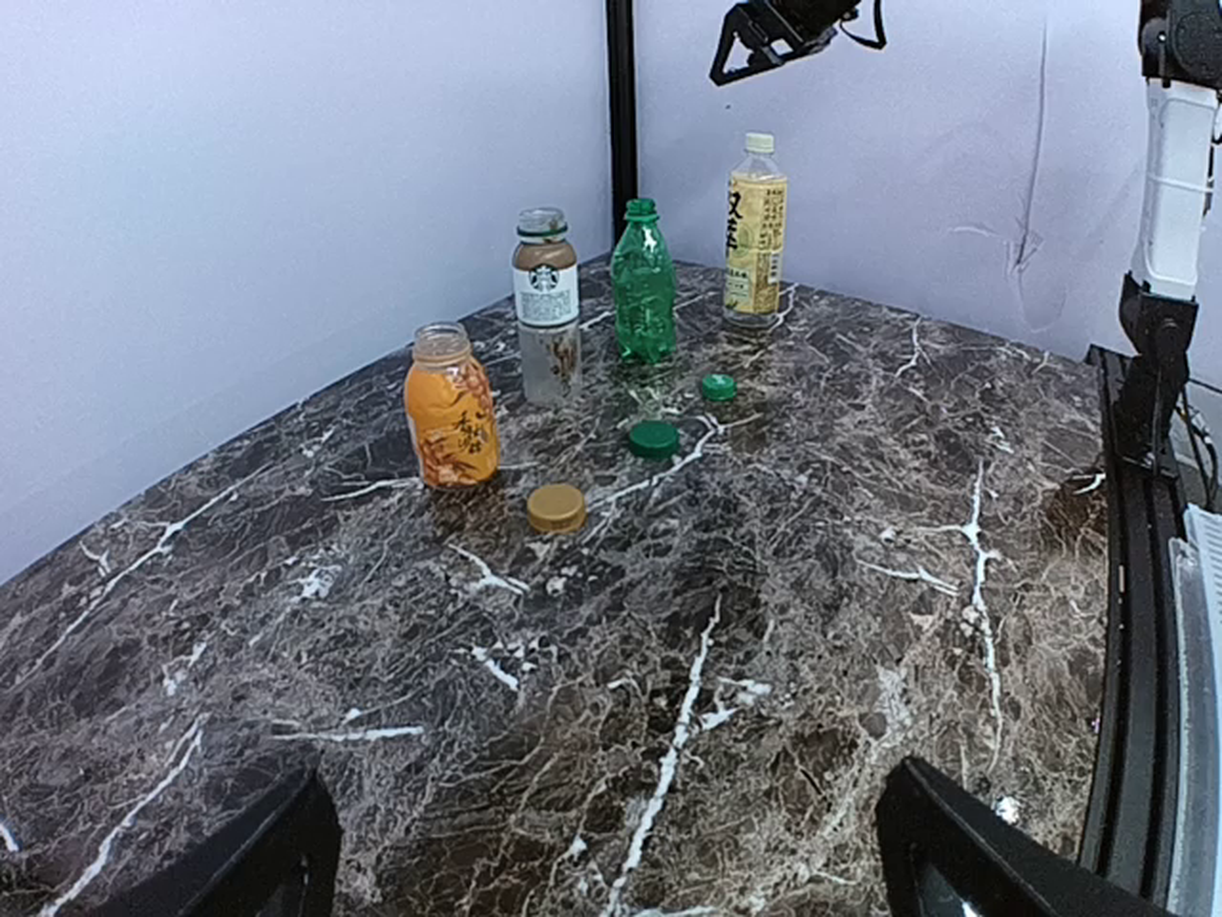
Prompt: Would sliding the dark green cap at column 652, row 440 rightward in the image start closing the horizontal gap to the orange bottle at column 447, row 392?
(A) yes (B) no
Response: (B) no

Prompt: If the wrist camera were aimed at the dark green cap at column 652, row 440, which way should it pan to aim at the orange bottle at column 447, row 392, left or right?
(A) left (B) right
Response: (A) left

